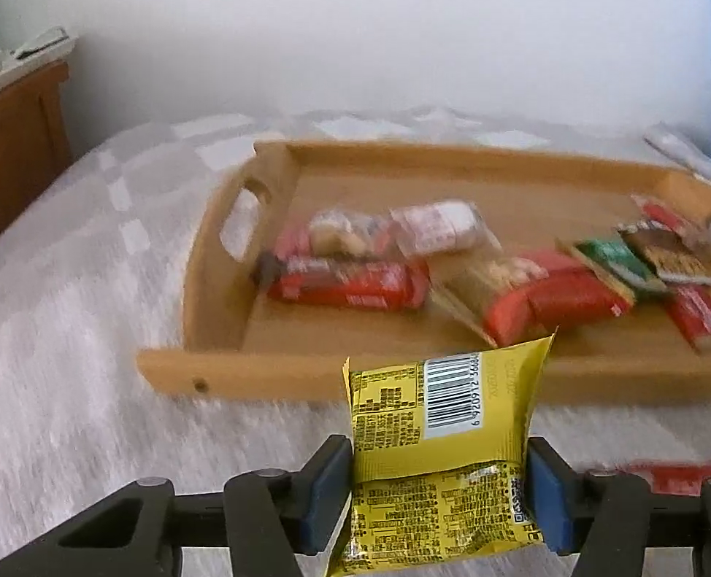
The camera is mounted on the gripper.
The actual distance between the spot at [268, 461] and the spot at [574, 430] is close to 140 millimeters.
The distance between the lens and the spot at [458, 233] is 319 millimeters.
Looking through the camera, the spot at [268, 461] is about 227 millimeters away.
